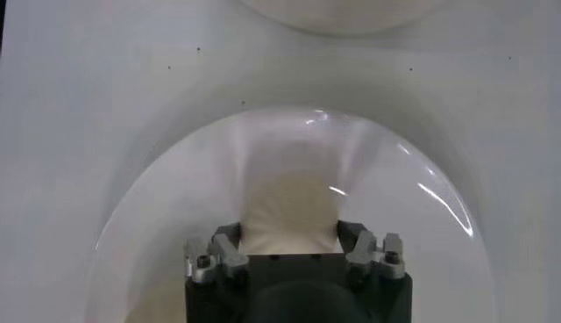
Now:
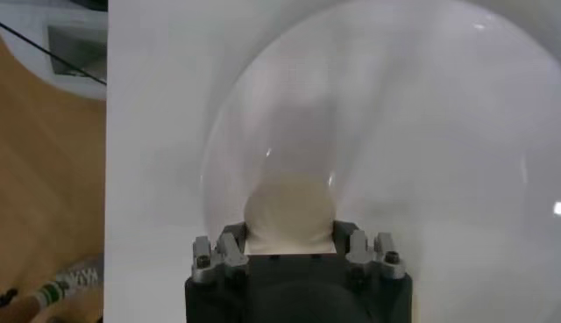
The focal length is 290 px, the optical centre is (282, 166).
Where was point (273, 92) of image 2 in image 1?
[169, 198]
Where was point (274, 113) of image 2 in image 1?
[173, 218]
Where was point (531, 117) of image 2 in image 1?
[427, 213]
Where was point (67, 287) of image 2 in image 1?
out of view
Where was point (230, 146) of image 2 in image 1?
[123, 256]
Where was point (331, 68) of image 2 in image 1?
[230, 171]
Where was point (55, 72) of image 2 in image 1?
out of view
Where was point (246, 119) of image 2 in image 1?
[141, 227]
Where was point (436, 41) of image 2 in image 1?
[330, 144]
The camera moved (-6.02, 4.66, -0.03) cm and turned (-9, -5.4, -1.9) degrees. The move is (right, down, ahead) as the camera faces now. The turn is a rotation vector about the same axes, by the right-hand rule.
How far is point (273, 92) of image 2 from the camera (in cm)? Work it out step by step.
In image 1: (169, 198)
Lens distortion: small
With the camera's turn undone = (169, 198) rotated by (9, 5.4, 1.9) degrees = (200, 149)
Disparity in x = 200 - 273 = -73 px
Pixels from centre = 200 - 282 = -82 px
Depth = (focal length · move right - pixels from centre · move ahead) / disparity = (290 · (-6.02) - (-82) · (-0.03)) / (-73) = (-1745.8 - 2.46) / (-73) = -1748.26 / (-73) = 23.9 cm
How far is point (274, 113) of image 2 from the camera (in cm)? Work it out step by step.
In image 1: (173, 218)
Lens distortion: small
With the camera's turn undone = (173, 218) rotated by (9, 5.4, 1.9) degrees = (204, 168)
Disparity in x = 204 - 274 = -70 px
Pixels from centre = 204 - 282 = -78 px
Depth = (focal length · move right - pixels from centre · move ahead) / disparity = (290 · (-6.02) - (-78) · (-0.03)) / (-70) = (-1745.8 - 2.34) / (-70) = -1748.14 / (-70) = 25.0 cm
